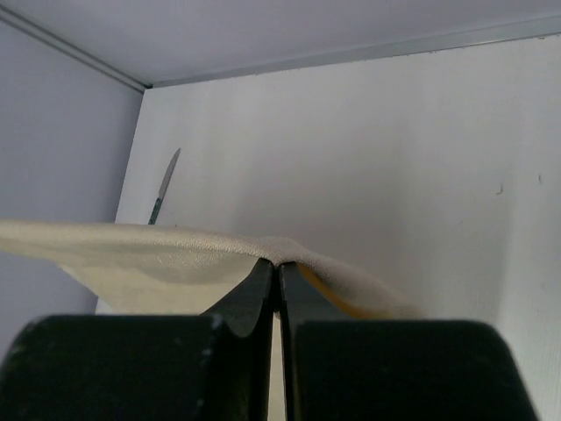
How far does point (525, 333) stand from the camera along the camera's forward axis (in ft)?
1.280

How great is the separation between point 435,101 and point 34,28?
30.54 inches

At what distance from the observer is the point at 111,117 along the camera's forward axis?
2.788 feet

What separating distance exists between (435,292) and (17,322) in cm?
83.8

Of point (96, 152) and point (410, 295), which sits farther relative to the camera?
point (96, 152)

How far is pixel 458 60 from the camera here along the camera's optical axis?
0.479 metres

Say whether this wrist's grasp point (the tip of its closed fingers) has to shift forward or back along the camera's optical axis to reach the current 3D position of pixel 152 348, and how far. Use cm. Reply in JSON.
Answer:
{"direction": "back", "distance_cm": 11.8}

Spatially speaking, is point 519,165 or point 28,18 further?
point 28,18

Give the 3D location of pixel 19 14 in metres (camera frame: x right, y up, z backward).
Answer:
(-0.510, 0.380, -0.663)

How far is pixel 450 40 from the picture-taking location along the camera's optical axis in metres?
0.488

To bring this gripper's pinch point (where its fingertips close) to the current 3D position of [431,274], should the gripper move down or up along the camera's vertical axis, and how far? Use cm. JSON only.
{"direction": "down", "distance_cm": 6.7}

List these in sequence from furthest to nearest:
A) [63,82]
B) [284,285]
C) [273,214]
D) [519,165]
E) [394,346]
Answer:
[63,82], [273,214], [519,165], [284,285], [394,346]

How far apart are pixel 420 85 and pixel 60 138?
0.745 meters

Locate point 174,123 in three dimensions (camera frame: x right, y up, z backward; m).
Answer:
(-0.246, 0.200, -0.788)

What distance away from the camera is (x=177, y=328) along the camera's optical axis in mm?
33

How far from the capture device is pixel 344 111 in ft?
1.840

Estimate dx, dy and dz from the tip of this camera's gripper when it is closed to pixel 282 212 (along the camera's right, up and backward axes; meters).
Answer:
(0.004, 0.013, -0.442)

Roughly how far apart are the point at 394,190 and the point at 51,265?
762 mm

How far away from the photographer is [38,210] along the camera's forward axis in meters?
0.741

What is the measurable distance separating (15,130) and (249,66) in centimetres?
49.2

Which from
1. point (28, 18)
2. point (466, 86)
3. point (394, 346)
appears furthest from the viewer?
point (28, 18)

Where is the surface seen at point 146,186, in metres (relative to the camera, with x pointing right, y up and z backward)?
(-0.318, 0.056, -0.806)

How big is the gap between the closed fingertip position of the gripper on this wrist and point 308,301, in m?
0.065

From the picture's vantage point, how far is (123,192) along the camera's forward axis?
853 millimetres

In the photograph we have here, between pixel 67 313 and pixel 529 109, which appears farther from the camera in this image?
pixel 67 313

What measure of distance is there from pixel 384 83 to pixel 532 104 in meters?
0.199

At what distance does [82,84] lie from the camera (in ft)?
2.572
